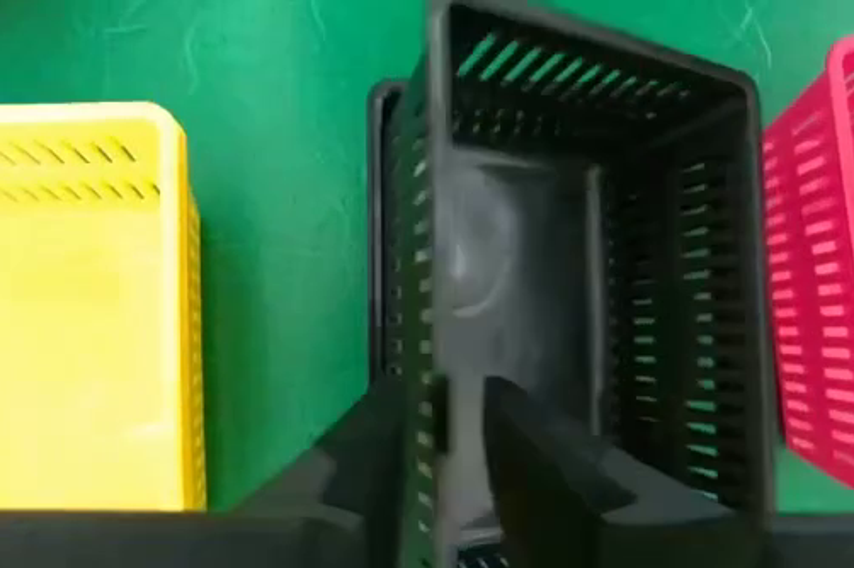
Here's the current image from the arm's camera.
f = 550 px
How far does the yellow basket seen at (17, 306) sit to either side of the jaws? left: 5.6in
Estimate the camera's range to the yellow basket seen at (17, 306). 7.5in
